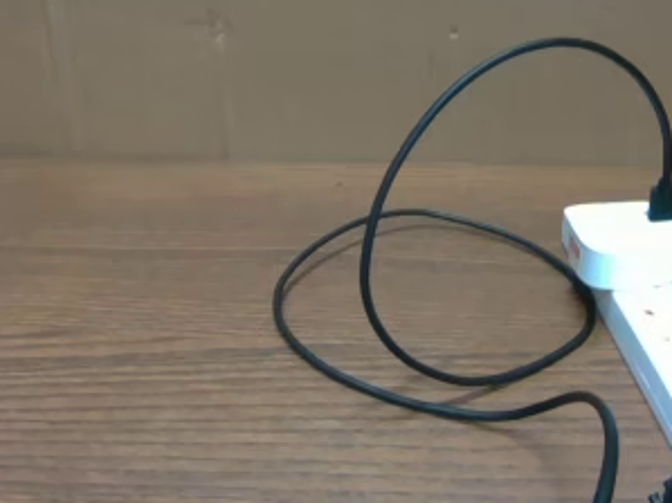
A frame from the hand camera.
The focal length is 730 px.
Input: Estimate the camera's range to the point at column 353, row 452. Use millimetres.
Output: 345 millimetres
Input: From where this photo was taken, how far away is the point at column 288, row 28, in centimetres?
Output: 58.0 centimetres
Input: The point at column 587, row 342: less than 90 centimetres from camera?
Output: yes
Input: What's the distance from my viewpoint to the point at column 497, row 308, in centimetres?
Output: 43.7 centimetres
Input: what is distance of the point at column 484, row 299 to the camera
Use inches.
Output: 17.5 inches
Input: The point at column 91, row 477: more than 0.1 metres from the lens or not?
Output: yes
